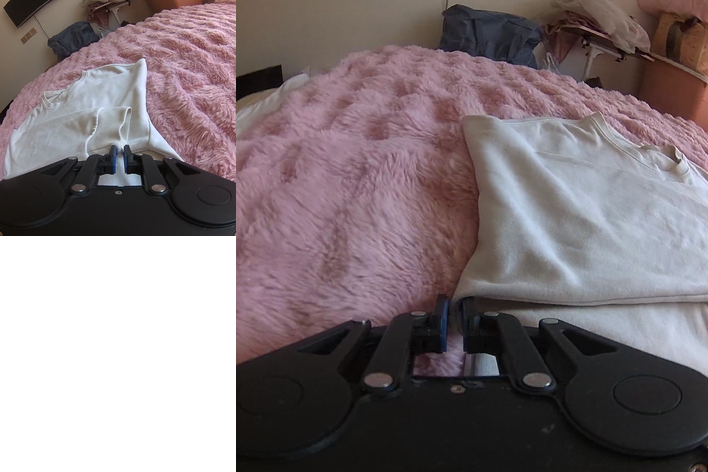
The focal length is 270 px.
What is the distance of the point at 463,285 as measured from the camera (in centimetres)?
14.7

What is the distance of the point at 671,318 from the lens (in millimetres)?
147

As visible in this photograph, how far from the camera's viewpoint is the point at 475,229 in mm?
185

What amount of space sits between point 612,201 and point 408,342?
0.703ft

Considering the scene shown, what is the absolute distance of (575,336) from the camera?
0.09 metres

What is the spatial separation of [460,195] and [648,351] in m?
0.17

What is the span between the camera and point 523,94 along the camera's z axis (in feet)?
1.36

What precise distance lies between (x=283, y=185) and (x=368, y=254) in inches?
4.19

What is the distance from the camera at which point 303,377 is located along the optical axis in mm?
52

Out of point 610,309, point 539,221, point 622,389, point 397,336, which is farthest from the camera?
point 539,221

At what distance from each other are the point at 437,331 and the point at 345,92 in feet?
1.21

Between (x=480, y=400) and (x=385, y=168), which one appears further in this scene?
(x=385, y=168)

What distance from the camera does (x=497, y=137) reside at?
0.790 feet

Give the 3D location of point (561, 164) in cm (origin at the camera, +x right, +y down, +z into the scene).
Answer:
(8.9, -7.0, 25.2)

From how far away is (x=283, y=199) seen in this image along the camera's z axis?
16.8cm

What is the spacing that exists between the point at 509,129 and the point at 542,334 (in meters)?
0.22

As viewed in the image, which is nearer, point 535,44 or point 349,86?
point 349,86

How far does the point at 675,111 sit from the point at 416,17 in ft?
5.02

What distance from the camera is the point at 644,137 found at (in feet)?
1.28

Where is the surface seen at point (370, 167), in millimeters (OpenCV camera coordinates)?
(-83, -57, 209)

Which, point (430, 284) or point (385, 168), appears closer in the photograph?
point (430, 284)

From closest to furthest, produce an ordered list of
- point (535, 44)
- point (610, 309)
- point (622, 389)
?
point (622, 389) → point (610, 309) → point (535, 44)

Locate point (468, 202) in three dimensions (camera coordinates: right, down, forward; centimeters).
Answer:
(-0.2, -2.5, 20.3)
